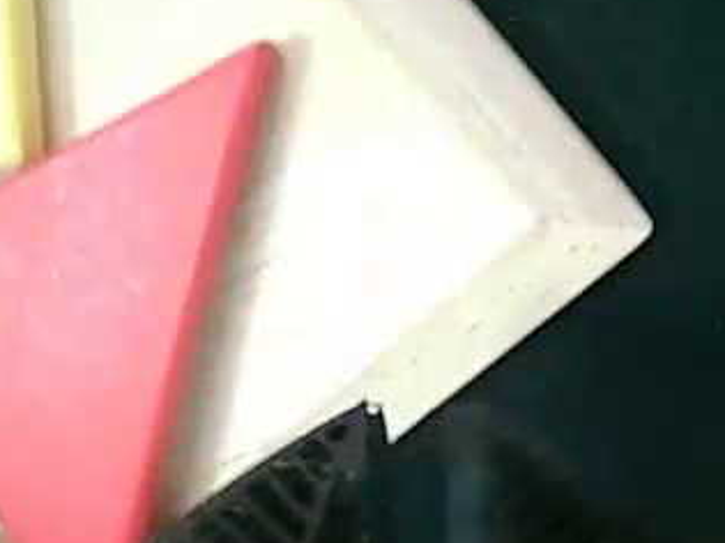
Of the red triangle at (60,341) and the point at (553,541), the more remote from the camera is the red triangle at (60,341).
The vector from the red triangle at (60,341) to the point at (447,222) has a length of 5.8cm.
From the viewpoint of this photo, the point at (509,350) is 15.2cm away.
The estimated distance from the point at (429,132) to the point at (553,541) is 6.3cm.
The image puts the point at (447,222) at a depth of 14.7cm.
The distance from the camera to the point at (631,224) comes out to 14.3cm.
